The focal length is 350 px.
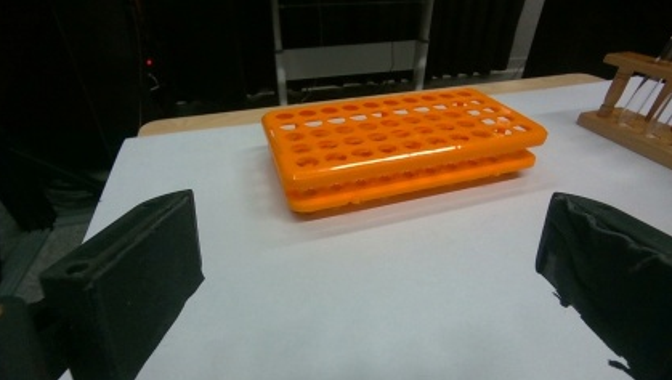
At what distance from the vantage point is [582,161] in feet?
1.202

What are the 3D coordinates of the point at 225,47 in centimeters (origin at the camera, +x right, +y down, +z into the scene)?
(-49.5, -63.9, 154.7)

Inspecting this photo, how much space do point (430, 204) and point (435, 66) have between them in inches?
91.30

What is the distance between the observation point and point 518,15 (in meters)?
2.375

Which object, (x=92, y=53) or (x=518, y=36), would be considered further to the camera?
(x=518, y=36)

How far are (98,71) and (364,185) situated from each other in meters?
1.305

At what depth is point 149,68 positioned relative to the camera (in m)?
1.759

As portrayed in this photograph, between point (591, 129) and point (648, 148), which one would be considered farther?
point (591, 129)

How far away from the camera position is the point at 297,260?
9.80 inches

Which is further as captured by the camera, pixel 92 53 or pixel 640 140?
pixel 92 53

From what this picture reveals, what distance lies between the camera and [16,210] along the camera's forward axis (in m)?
1.159

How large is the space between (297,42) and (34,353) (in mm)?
2086

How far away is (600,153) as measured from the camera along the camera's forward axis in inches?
15.02

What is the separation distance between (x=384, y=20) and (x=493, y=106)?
76.43 inches

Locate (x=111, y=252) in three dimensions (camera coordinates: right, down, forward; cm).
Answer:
(-4.0, 1.1, 6.1)

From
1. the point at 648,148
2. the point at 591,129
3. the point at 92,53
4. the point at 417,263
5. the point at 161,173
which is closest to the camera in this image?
the point at 417,263

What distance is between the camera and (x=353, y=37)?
2.049 meters

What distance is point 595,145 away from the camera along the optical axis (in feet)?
1.297

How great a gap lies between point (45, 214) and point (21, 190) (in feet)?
0.391

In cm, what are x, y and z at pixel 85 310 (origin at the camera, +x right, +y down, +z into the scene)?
(-4.0, 1.9, 5.5)

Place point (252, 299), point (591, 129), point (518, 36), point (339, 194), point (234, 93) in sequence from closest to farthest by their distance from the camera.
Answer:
point (252, 299), point (339, 194), point (591, 129), point (234, 93), point (518, 36)

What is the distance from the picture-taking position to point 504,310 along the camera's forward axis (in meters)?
0.216

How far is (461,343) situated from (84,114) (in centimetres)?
144.0
